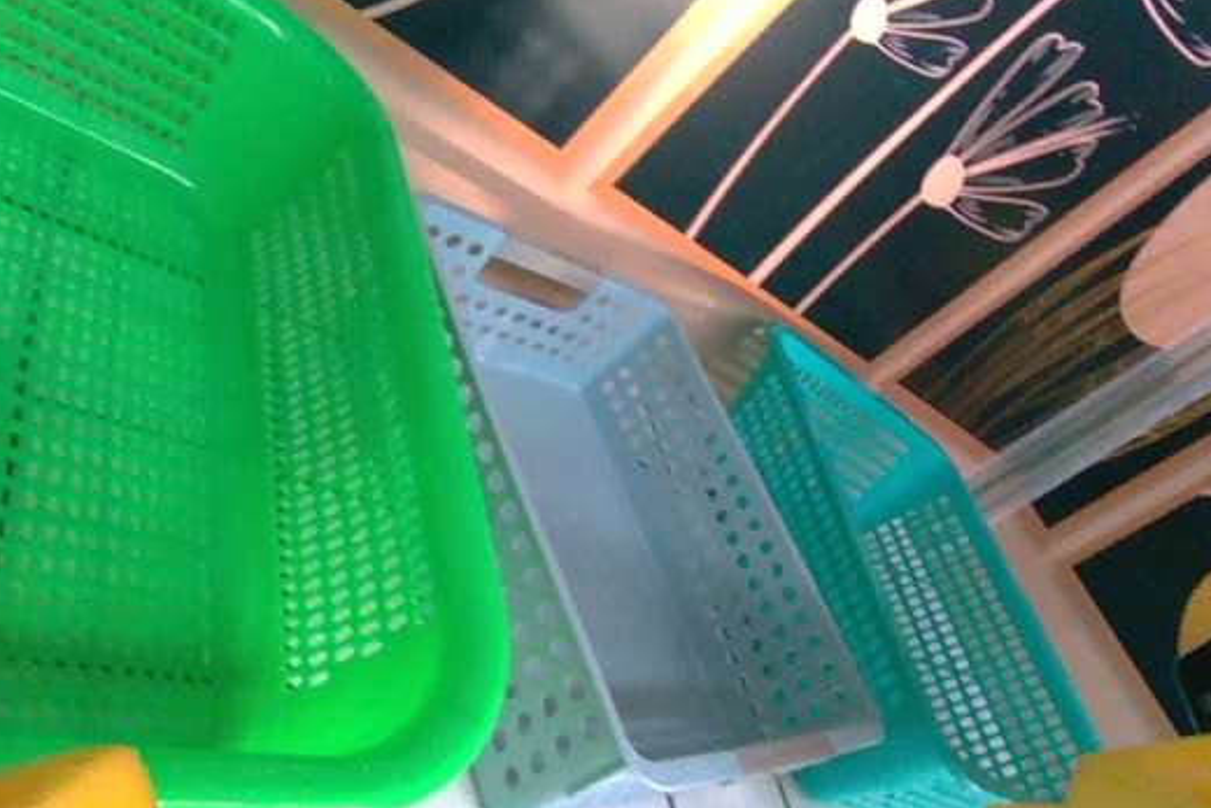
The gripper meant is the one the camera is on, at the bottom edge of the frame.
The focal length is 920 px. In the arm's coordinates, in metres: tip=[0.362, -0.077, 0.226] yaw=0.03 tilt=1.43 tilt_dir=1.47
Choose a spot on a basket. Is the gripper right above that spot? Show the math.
Basket: pixel (168, 515)
Going straight down, the gripper lands: below the image
Gap right in the image ≈ -0.026 m
Gap up in the image ≈ 0.197 m
Image right, in the arm's axes = (cos(yaw), sin(yaw)) = (cos(0.03), sin(0.03)) = (1.000, 0.030)
Image up, in the arm's axes = (-sin(yaw), cos(yaw)) = (-0.030, 1.000)
Move = gap right × image right + gap up × image up = -0.026 × (1.000, 0.030) + 0.197 × (-0.030, 1.000) = (-0.032, 0.196) m
New position = tip + move = (0.362, -0.077) + (-0.032, 0.196) = (0.330, 0.119) m
Length of the move = √((-0.032)² + 0.196²) = 0.199 m
Lined up (within 0.02 m)? 0.199 ≥ 0.02, so no
